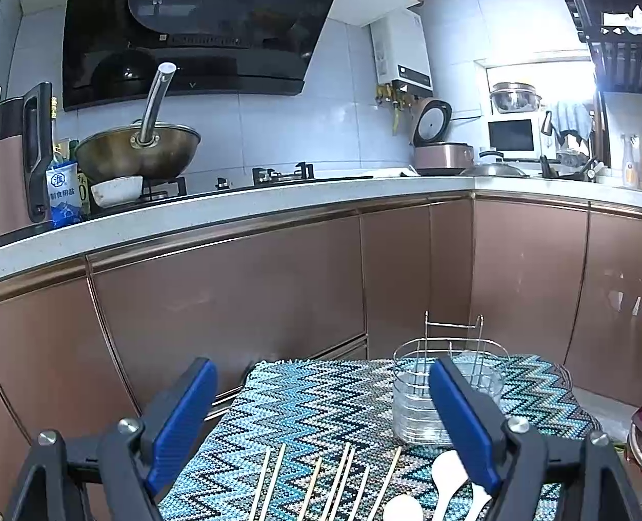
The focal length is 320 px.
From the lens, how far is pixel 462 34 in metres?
1.31

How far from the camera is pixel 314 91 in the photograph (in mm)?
1228

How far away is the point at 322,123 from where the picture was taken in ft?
4.20

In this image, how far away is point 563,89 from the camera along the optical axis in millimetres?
1056

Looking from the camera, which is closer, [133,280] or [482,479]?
[482,479]

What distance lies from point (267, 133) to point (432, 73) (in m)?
1.13

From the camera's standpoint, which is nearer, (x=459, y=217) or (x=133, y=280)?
(x=133, y=280)

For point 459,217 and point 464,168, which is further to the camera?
point 464,168

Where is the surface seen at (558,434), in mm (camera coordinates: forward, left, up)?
(301, -341, -243)

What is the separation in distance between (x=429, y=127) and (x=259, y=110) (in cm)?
92.1

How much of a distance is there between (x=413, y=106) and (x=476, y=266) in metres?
0.95

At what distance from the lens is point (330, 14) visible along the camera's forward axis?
1.17 meters

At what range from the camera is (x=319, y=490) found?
0.31 m

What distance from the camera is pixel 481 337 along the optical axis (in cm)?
113.6

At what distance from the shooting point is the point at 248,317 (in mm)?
579

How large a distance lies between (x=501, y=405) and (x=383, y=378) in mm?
211

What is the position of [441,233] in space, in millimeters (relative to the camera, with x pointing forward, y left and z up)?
(942, -380, 87)
